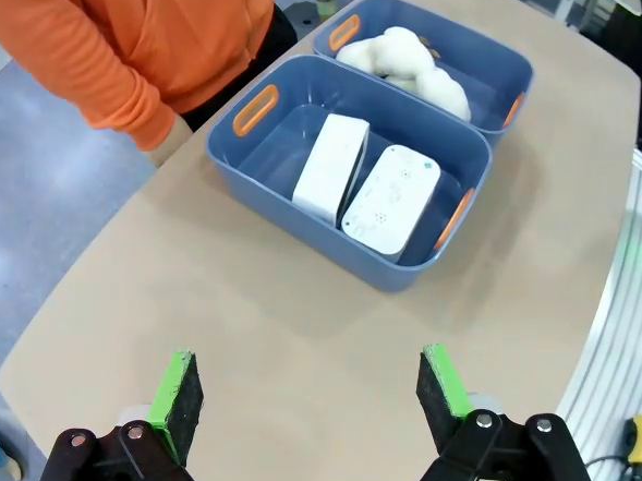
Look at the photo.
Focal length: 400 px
the spot at (89,413) range from camera = 0.375 m.
the standing clock at (331,169) depth value = 0.408 m.
range the flat clock at (392,200) to the standing clock at (331,169) = 0.073 m.
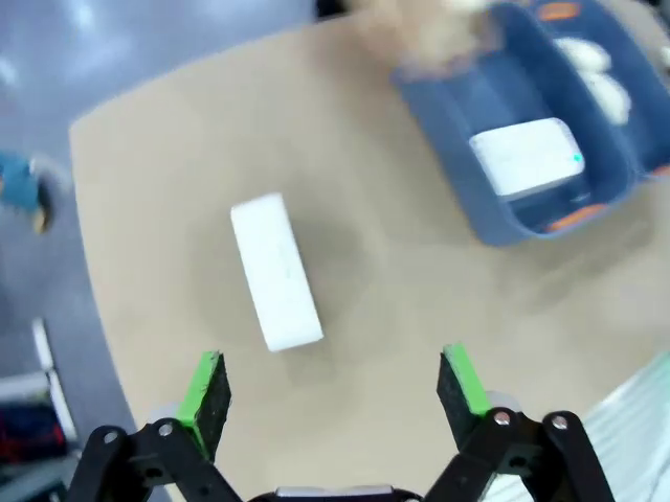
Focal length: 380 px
the clock at (274,272) range from camera = 0.311 m.
the spot at (421,477) depth value = 0.351 m.
range the clock at (274,272) to the spot at (635,147) = 0.540 m.
